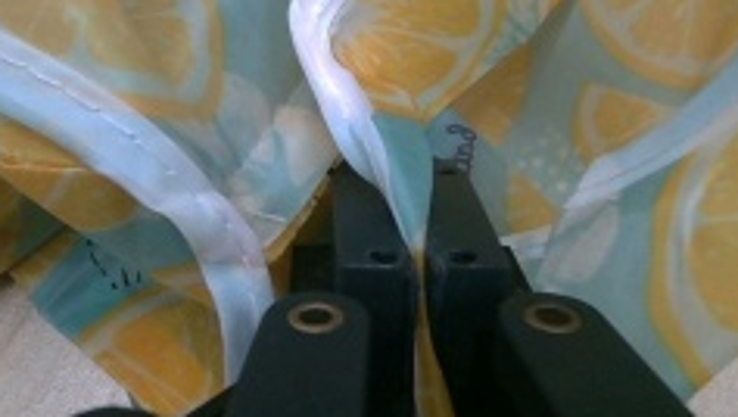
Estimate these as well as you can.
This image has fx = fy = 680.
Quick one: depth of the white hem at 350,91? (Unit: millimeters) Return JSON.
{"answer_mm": 93}
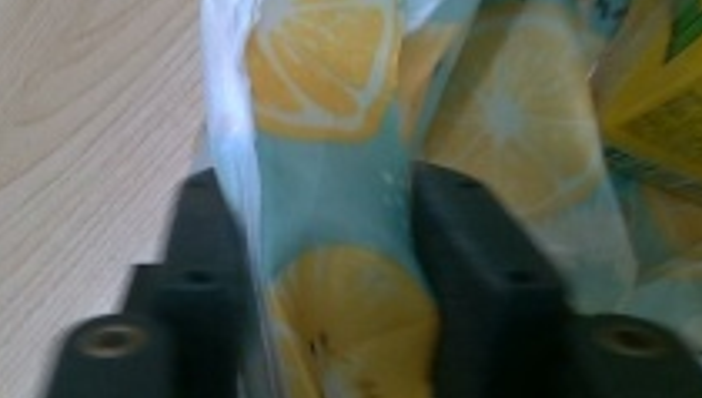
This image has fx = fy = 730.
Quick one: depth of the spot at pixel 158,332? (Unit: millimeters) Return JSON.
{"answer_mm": 71}
